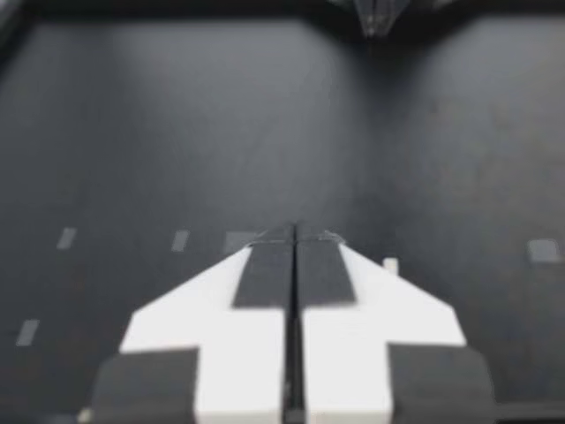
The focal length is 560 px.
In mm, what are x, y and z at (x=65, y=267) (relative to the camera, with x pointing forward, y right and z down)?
(411, -171, 43)

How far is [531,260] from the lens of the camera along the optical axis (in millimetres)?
379

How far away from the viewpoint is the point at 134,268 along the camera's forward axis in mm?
404

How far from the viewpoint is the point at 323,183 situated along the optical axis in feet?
1.44

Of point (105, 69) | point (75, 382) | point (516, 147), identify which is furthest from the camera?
point (105, 69)

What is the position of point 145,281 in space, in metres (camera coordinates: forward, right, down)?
(0.396, -0.109, 0.051)

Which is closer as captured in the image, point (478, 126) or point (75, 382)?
point (75, 382)

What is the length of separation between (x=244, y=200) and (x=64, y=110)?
0.21m

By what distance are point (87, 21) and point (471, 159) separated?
17.61 inches

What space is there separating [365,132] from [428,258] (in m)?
0.14

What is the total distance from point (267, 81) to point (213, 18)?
132 millimetres

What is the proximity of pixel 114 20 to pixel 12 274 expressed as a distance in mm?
333

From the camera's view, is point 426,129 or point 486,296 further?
point 426,129

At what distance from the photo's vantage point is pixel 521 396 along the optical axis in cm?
32.2

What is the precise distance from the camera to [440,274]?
37.7 cm

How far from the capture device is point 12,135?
1.672ft

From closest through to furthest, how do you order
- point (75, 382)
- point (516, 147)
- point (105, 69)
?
point (75, 382), point (516, 147), point (105, 69)

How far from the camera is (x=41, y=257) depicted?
1.372ft

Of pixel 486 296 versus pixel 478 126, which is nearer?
pixel 486 296

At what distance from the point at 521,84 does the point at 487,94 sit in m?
0.03

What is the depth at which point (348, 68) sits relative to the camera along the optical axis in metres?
0.53

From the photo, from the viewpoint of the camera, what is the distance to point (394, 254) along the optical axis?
1.284 feet

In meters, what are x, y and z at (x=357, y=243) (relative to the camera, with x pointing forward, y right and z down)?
(0.400, 0.041, 0.024)
